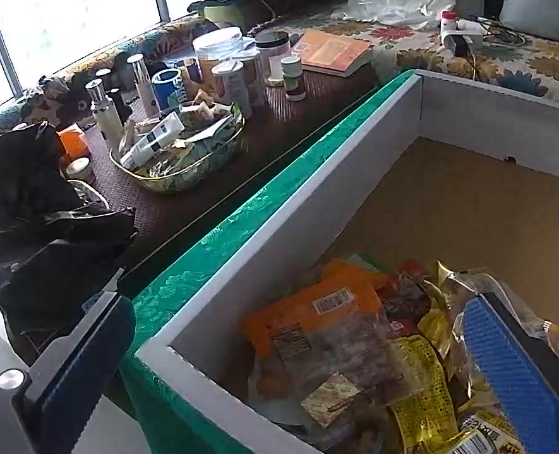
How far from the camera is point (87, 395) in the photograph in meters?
0.08

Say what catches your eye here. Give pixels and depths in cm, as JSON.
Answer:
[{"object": "black plastic bag", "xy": [25, 209], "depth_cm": 48.0}, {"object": "floral-covered sofa", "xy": [543, 64], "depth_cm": 83.5}, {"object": "dark low table", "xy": [304, 108], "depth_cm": 80.9}, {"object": "basket", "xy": [177, 159], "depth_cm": 63.3}, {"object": "white cardboard box", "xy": [513, 115], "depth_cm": 42.3}]

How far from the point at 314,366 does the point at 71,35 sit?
301.3 cm

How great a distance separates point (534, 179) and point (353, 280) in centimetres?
31.8

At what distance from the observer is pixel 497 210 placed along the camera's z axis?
41.2 cm

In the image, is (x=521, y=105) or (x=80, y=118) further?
(x=80, y=118)

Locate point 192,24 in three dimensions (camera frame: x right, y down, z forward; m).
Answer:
(-0.315, -0.703, 1.211)

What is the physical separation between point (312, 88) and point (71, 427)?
891 millimetres

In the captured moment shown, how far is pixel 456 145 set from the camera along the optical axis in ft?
1.67

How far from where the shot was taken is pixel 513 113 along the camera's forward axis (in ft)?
1.39

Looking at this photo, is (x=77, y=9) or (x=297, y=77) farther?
(x=77, y=9)

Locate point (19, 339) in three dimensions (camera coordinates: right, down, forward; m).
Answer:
(-0.385, 0.178, 0.469)

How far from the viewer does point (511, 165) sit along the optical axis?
46.2cm

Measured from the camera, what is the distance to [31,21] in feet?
6.72

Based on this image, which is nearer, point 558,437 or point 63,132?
point 558,437

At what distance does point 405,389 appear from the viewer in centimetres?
24.8

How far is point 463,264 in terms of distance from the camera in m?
0.37

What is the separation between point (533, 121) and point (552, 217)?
127 millimetres
